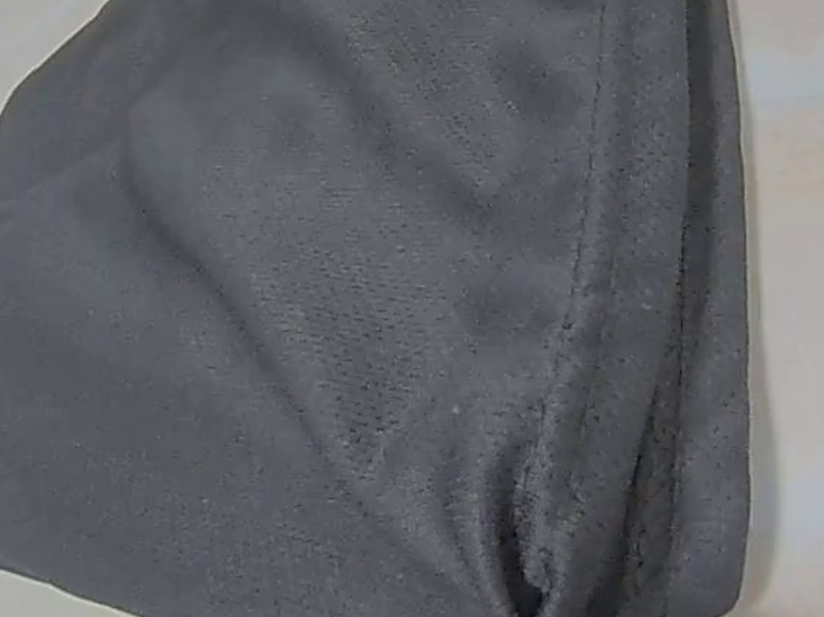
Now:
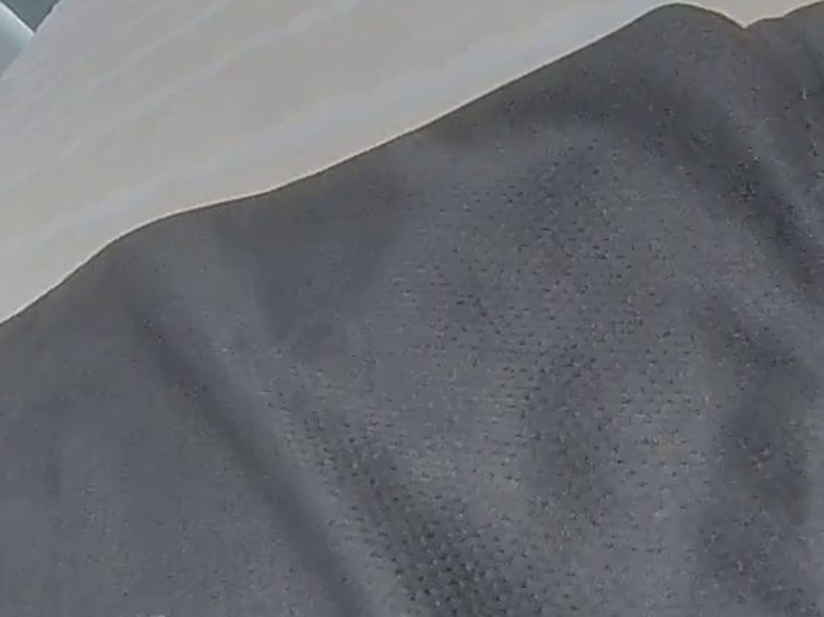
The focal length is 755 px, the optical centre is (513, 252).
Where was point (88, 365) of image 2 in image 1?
[133, 46]
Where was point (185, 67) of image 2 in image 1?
out of view
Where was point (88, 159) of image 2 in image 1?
out of view
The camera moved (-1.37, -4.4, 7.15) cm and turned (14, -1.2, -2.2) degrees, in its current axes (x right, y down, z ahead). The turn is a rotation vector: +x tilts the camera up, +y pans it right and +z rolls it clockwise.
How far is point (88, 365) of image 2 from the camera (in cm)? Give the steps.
Match in image 1: (133, 46)
Lens distortion: too large to triangulate
Depth ≈ 17.4 cm
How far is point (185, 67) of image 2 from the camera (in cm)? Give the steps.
Match in image 1: out of view, so can't triangulate
Depth ≈ 36.9 cm
